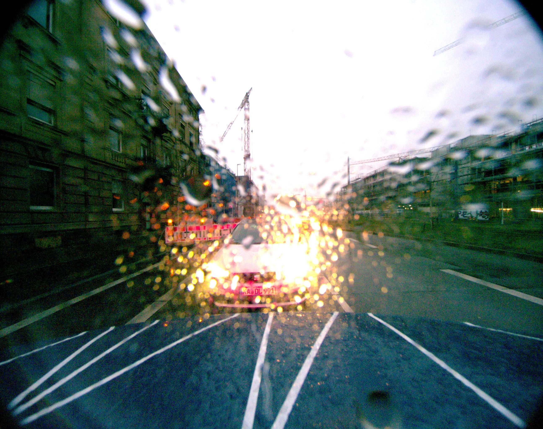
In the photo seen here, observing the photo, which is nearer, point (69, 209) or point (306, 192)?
point (69, 209)

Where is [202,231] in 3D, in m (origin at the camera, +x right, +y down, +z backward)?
(-4.01, 0.86, -10.92)

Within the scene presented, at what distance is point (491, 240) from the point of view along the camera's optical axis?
10.2 metres

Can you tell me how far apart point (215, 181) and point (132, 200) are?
40.9 ft

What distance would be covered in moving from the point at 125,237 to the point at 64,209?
3.74 meters

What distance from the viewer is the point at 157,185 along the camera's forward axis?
1535cm

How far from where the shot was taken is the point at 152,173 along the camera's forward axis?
42.2 feet

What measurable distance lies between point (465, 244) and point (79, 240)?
17.2m

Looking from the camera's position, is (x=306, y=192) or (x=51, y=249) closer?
(x=51, y=249)

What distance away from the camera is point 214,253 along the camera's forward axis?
1117 cm

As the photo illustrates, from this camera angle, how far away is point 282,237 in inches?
231

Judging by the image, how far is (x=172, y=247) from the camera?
10165 mm

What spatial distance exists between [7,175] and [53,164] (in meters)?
1.65

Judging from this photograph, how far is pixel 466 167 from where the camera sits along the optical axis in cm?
4600

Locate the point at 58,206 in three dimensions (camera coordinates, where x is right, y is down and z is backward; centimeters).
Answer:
(-949, -45, -847)

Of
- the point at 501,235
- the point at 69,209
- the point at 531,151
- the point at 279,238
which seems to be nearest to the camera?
the point at 279,238

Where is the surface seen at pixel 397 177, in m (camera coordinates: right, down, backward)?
(45.43, -14.21, -69.62)

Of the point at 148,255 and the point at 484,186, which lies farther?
the point at 484,186

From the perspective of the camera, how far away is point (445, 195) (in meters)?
51.8

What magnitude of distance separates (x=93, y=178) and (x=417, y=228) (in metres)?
25.0

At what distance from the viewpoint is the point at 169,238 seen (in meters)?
10.8

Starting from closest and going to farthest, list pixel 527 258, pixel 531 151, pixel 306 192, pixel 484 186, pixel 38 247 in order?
pixel 527 258 → pixel 38 247 → pixel 531 151 → pixel 484 186 → pixel 306 192

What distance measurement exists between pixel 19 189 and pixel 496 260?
16.5 meters
